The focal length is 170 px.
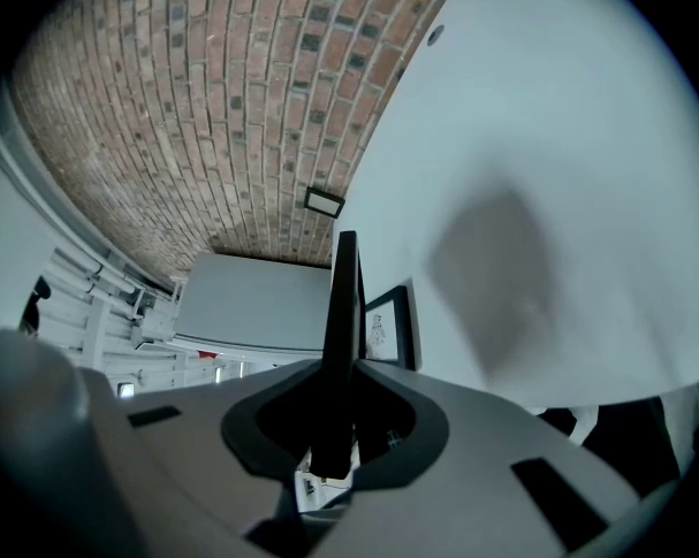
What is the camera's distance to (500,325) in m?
0.11

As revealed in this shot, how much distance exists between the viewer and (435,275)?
188 mm

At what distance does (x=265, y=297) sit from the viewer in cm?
90.5

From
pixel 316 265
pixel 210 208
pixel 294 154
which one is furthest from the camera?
pixel 316 265

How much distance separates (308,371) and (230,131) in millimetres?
679

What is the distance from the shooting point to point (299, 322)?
916 millimetres

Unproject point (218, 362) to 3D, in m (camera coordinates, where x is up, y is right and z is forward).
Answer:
(-2.119, -3.253, 3.469)

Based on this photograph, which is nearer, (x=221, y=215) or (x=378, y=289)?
(x=378, y=289)

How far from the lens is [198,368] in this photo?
9.346ft

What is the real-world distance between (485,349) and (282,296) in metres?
0.96

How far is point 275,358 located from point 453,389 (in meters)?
0.92

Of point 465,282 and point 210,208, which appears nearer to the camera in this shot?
point 465,282

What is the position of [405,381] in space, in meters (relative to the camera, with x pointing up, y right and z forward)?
(-0.048, 0.027, 0.074)

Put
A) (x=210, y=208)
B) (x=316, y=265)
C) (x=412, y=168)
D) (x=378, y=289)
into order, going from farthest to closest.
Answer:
(x=316, y=265) → (x=210, y=208) → (x=378, y=289) → (x=412, y=168)

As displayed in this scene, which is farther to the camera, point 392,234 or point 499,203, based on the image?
point 392,234

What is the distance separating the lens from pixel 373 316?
0.31 m

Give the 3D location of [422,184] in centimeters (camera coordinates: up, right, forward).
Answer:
(13.4, 10.4, 22.2)

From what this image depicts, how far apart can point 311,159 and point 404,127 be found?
0.35m

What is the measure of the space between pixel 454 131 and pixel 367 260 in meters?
0.27

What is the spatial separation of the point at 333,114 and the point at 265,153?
25.7cm

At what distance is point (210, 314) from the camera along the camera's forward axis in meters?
0.76

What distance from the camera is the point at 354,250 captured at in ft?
0.43

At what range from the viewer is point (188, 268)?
1189mm
